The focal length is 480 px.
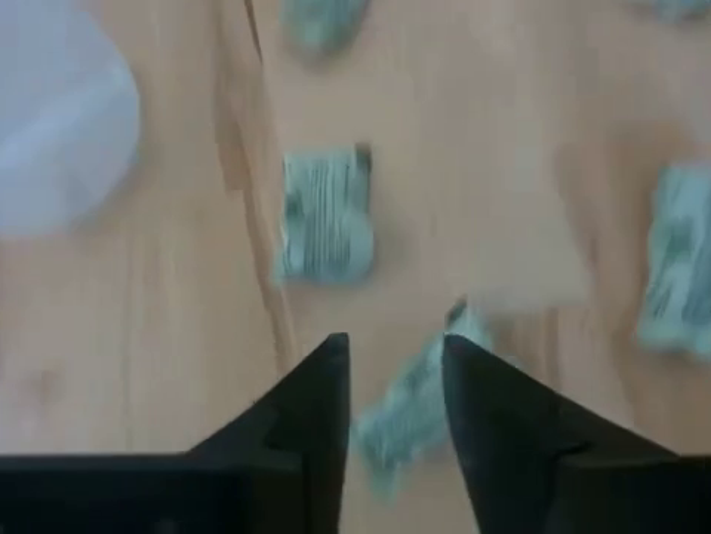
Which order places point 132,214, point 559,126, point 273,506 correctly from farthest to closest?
point 132,214 > point 559,126 > point 273,506

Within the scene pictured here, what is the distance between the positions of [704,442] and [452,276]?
8.3cm

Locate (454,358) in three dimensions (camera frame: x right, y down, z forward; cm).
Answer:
(1.9, 1.8, 9.4)

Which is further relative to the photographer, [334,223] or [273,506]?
[334,223]

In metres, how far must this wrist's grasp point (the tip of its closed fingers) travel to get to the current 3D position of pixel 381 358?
0.04

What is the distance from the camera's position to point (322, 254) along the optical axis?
150 mm

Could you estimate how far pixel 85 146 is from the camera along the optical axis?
18.5cm

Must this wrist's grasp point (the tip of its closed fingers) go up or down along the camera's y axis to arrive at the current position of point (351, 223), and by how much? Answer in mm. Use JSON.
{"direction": "up", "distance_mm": 34}

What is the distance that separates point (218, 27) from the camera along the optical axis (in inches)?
7.35

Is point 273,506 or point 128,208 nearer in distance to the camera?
point 273,506

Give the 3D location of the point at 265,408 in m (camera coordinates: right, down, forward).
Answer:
(-0.013, 0.021, 0.070)

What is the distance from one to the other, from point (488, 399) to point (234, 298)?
0.11 metres

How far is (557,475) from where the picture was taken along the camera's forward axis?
0.189 ft

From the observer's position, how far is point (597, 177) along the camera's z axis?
0.495 feet

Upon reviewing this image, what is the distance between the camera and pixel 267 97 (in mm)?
177

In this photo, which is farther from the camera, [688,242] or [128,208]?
[128,208]

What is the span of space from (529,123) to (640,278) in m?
0.06

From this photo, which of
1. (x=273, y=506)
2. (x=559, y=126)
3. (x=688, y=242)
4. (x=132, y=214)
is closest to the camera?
(x=273, y=506)

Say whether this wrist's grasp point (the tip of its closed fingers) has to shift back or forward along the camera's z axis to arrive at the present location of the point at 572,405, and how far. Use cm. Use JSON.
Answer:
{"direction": "back", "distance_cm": 3.8}

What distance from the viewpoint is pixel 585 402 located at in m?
0.14

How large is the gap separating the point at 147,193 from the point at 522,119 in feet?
0.45

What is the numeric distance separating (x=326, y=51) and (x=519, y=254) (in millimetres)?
100

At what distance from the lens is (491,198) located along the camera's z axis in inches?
6.13

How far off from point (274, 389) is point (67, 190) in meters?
0.15

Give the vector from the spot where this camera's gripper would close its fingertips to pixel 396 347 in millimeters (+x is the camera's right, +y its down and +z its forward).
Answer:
(3, 5, 42)

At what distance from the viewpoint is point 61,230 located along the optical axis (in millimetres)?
181

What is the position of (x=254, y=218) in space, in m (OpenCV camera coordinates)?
(-0.036, -0.017, 0.168)
